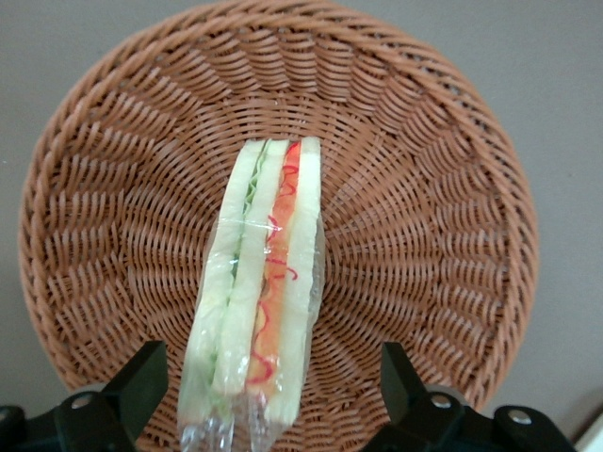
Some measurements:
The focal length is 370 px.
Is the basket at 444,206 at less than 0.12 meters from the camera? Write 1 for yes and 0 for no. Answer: 0
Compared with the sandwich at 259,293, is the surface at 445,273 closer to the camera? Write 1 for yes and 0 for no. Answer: 0
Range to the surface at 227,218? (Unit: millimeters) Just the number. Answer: 183
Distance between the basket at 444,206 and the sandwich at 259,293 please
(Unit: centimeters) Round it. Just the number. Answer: 14
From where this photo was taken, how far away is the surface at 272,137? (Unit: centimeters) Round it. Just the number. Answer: 23
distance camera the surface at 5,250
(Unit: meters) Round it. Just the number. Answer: 0.27
